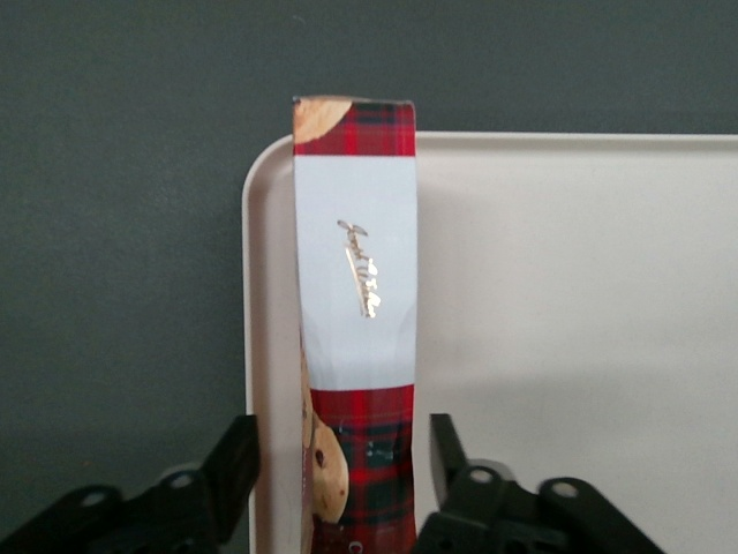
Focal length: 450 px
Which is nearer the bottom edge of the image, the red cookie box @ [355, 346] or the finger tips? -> The finger tips.
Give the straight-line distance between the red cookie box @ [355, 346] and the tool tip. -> 4.2 cm.
